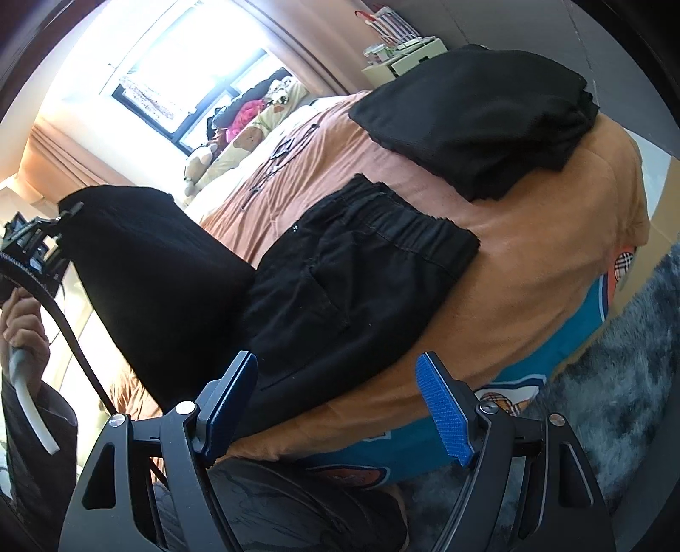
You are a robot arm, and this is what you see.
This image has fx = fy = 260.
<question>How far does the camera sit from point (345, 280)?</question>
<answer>Depth: 23.4cm.</answer>
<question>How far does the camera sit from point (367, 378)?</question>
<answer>Depth: 22.0cm.</answer>
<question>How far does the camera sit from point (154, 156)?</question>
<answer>Depth: 147.0cm.</answer>
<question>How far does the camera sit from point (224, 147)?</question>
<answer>Depth: 148.1cm.</answer>
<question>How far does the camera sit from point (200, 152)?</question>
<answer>Depth: 144.7cm.</answer>
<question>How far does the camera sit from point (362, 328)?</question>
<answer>Depth: 21.2cm.</answer>
